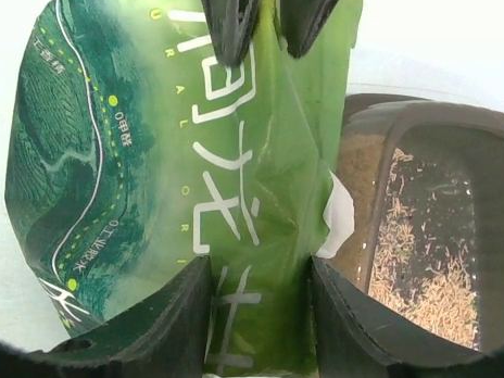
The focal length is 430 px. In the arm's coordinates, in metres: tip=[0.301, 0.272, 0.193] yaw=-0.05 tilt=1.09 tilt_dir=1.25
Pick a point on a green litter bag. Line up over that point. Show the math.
Green litter bag: at (156, 156)
Spot straight below the gripper: (258, 266)
Gap right in the picture: about -0.030 m
Gap up in the picture: about 0.044 m
Picture right, in the arm's axes = (cos(yaw), sin(yaw)) = (cos(-0.05), sin(-0.05)) = (0.999, -0.050)
Picture up, in the arm's axes = (-sin(yaw), cos(yaw)) = (0.050, 0.999)
Move = gap right * picture right + gap up * picture up = -0.030 * (0.999, -0.050) + 0.044 * (0.050, 0.999) = (-0.028, 0.045) m
Goal = tip + move = (0.301, 0.272) + (-0.028, 0.045) = (0.273, 0.317) m
Distance to move = sqrt((-0.028)^2 + 0.045^2) = 0.053 m
Lined up before the move (within 0.02 m)? 0.053 >= 0.02, so no
